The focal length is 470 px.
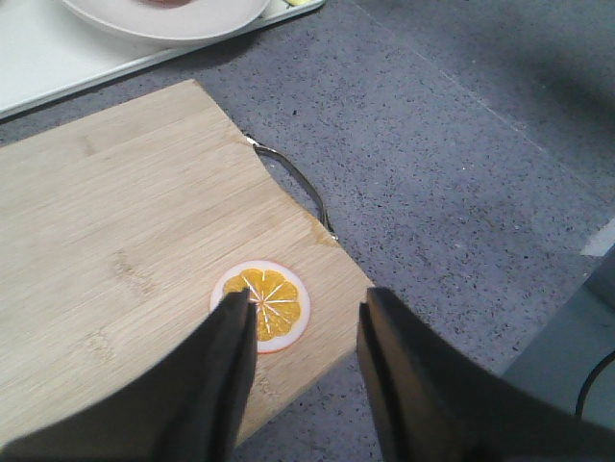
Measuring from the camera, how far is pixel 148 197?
12.23 inches

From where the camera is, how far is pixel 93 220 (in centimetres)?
29.6

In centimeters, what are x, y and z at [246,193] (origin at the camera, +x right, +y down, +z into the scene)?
(-4.2, -1.1, 32.3)

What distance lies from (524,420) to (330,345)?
216 mm

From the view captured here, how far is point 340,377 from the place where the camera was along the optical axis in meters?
0.279

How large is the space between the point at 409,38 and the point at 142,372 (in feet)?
1.287

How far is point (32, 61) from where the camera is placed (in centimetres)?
38.0

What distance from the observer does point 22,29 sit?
0.400m

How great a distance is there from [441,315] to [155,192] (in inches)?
8.09

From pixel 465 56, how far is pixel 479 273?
24.6 cm

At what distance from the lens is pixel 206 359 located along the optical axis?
0.272 ft

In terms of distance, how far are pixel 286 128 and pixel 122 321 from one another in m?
0.197

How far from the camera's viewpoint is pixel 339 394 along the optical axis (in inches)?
10.76

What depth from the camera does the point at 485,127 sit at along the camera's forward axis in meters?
0.418

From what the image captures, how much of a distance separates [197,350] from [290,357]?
188mm

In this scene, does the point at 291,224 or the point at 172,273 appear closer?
the point at 172,273

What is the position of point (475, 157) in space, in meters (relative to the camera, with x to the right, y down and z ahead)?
(0.140, -0.044, 0.396)

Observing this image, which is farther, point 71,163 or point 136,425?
point 71,163

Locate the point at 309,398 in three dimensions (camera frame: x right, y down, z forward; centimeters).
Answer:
(0.1, 10.8, 27.0)

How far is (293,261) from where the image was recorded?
0.299 m

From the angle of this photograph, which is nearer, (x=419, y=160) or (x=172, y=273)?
(x=172, y=273)

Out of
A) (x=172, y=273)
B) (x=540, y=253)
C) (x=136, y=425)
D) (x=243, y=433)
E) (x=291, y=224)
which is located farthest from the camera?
(x=540, y=253)

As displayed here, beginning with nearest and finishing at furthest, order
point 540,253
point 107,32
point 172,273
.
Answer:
point 172,273
point 540,253
point 107,32
